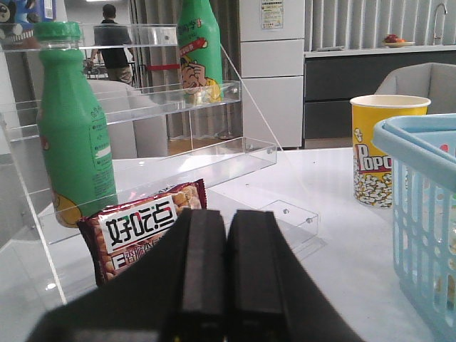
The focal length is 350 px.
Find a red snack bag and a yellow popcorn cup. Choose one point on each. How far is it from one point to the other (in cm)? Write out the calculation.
Red snack bag: pixel (119, 233), depth: about 34.2 cm
Yellow popcorn cup: pixel (372, 179), depth: about 58.5 cm
Offset across the image: about 34.9 cm
Depth offset = 58.5 - 34.2 = 24.3 cm
Distance = sqrt(offset across the image^2 + depth offset^2) = sqrt(34.9^2 + 24.3^2) = 42.5 cm
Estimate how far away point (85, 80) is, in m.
0.359
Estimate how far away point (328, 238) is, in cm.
51.4
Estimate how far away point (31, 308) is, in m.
0.404
